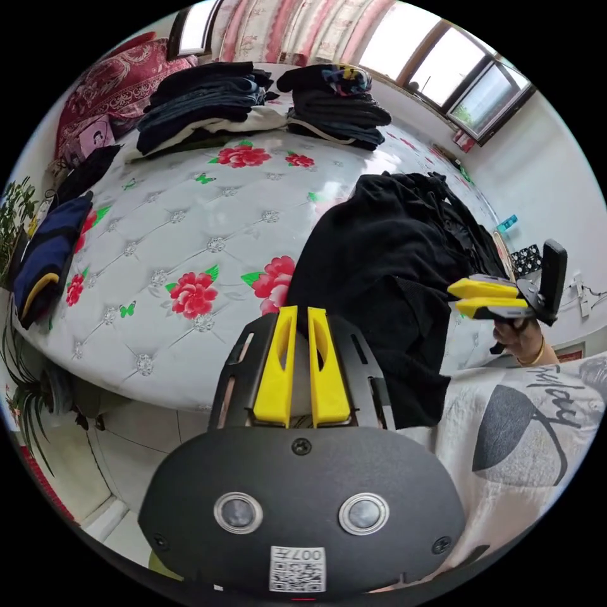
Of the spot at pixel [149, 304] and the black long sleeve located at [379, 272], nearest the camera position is the spot at pixel [149, 304].
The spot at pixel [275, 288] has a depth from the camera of 27.4 centimetres.
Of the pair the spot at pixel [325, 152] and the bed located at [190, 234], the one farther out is the spot at pixel [325, 152].
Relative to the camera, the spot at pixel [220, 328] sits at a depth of 23.5 centimetres.
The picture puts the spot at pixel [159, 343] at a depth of 20.5 centimetres.
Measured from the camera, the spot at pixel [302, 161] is 38.9 centimetres away.
